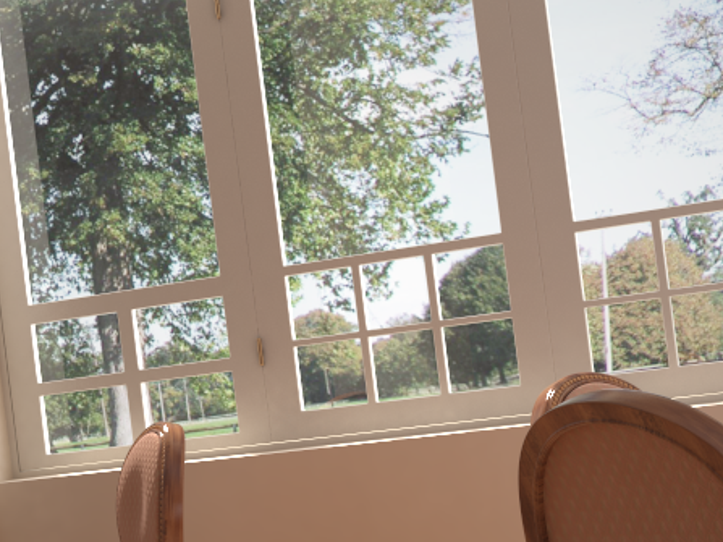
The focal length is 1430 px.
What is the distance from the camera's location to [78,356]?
14.0ft

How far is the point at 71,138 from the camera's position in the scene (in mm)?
4308

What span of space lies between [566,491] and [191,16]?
109 inches

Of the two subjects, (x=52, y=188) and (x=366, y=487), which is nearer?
(x=366, y=487)

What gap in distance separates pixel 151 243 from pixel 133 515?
3.45 ft

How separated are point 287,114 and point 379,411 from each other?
88 centimetres

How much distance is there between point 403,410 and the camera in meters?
3.94

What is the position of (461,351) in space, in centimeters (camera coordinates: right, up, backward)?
(27, -22, -390)

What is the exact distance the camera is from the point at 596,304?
3773 millimetres

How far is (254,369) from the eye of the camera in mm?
4084

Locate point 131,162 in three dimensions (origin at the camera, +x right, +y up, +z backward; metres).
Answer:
(-0.67, 0.32, -4.24)

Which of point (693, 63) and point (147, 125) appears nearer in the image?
point (693, 63)

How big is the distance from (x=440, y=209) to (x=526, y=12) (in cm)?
57

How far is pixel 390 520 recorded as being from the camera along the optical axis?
3.78 metres

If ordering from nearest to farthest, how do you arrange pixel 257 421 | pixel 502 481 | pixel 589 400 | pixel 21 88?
pixel 589 400 → pixel 502 481 → pixel 257 421 → pixel 21 88

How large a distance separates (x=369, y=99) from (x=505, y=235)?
54cm

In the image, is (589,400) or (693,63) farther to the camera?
(693,63)

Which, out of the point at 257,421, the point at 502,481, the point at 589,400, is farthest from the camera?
the point at 257,421

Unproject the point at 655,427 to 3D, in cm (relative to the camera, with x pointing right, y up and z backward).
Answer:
(32, -17, -152)

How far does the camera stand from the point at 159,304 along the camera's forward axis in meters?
4.19

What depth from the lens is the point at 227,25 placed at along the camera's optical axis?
4.14 m

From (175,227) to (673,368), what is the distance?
4.87 feet

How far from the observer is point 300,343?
4.04 metres
